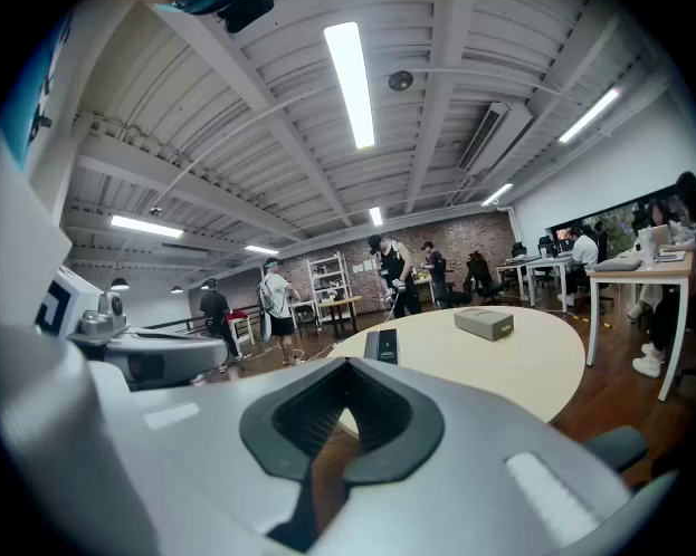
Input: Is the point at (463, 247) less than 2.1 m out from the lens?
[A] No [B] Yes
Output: A
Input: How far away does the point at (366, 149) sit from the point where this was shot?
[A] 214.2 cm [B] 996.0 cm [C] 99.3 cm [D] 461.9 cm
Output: A
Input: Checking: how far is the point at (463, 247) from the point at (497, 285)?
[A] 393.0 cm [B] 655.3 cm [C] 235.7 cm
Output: C
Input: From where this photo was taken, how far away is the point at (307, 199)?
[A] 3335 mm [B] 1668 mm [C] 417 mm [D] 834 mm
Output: A
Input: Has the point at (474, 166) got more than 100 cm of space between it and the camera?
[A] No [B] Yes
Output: B
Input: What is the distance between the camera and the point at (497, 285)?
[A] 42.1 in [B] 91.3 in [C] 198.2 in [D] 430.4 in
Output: B
